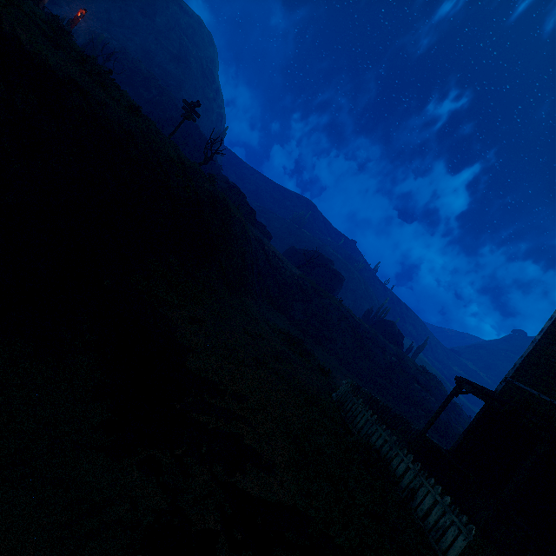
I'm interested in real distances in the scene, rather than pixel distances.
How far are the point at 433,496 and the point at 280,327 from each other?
14.4 meters

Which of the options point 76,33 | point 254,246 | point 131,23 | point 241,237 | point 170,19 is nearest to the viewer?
point 241,237

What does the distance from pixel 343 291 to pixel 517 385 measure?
49.7 m

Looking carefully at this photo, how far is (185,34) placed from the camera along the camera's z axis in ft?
176

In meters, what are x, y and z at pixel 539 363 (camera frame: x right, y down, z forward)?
(10.75, 3.52, 11.45)

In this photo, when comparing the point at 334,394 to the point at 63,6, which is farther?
the point at 63,6

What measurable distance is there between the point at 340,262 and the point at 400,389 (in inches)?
1627

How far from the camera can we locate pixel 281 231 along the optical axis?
67562 millimetres

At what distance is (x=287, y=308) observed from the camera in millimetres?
27109

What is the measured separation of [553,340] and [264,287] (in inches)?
770

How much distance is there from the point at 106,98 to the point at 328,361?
869 inches

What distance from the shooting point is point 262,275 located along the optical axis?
88.2 feet

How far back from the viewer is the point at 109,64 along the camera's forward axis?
3172cm

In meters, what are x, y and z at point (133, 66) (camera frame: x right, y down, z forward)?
(-17.51, -25.61, 33.66)

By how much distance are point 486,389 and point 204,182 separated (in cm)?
1678

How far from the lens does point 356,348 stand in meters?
29.0

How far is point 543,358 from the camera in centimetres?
1145

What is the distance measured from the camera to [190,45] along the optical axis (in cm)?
5216

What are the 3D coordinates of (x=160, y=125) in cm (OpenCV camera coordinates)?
(-1425, -1846, 3366)

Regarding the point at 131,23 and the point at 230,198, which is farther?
the point at 131,23

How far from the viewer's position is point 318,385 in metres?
12.4

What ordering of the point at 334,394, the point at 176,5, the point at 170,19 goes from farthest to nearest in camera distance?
the point at 176,5 → the point at 170,19 → the point at 334,394
